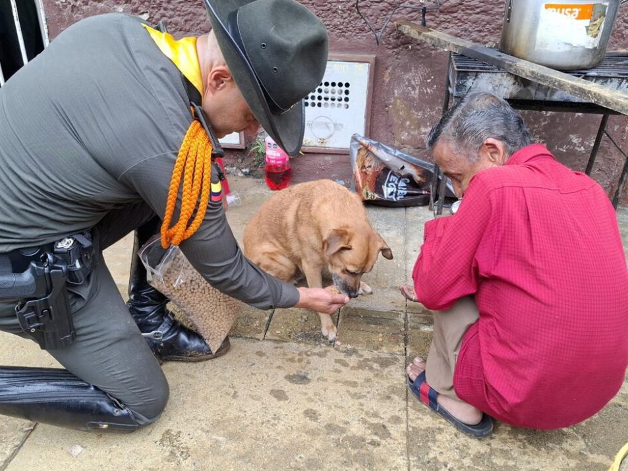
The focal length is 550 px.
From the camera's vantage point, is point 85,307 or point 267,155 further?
point 267,155

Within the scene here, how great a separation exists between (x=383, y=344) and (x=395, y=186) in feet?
6.81

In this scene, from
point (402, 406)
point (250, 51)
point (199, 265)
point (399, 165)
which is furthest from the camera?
point (399, 165)

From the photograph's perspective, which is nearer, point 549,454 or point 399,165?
point 549,454

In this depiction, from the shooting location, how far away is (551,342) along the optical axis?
230 cm

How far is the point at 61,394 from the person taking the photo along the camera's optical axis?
254 centimetres

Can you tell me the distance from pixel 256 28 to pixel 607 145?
4176mm

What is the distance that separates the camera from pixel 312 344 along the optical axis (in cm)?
346

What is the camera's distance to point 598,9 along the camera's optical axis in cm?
336

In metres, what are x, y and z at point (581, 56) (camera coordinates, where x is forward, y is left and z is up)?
(3.55, -1.73, 1.16)

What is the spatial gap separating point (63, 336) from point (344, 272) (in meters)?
1.69

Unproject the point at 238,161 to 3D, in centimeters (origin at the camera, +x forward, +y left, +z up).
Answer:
(569, 78, 77)

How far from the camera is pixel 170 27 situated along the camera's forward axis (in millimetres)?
5165

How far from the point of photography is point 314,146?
545cm

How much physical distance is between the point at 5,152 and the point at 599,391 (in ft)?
8.90

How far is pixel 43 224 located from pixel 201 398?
128cm

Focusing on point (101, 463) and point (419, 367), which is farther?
point (419, 367)

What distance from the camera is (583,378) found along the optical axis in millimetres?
2367

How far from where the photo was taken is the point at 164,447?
272 centimetres

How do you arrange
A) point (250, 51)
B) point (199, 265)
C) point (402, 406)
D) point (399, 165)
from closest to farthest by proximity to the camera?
point (250, 51) < point (199, 265) < point (402, 406) < point (399, 165)

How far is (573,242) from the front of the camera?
2.22 meters

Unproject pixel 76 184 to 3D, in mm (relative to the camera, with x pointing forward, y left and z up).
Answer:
(2208, 943, 204)

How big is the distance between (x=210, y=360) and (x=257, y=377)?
0.32 m
